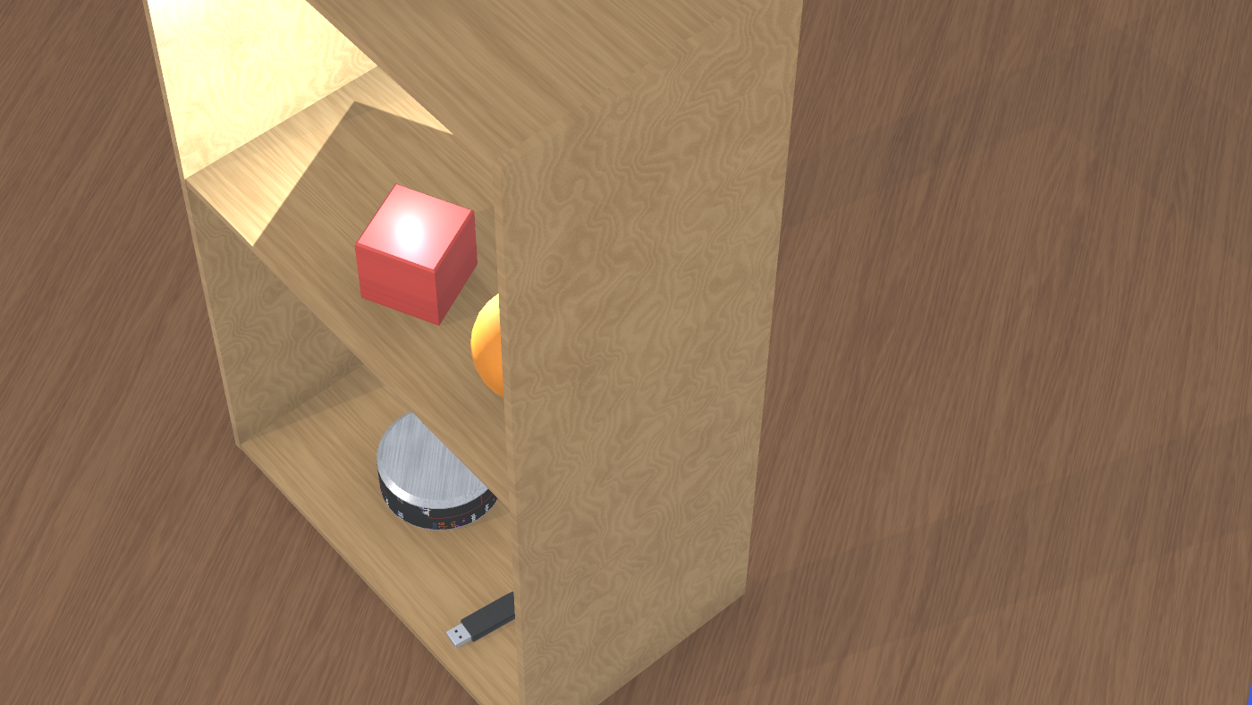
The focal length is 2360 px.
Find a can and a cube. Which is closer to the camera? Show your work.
Can: at (427, 479), depth: about 157.5 cm
Cube: at (417, 254), depth: about 131.4 cm
Depths: 131.4 < 157.5
Closer: cube
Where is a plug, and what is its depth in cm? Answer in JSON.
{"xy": [484, 621], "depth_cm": 154.1}
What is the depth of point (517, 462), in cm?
123.5
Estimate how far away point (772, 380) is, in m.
1.679
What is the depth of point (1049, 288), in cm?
173.2
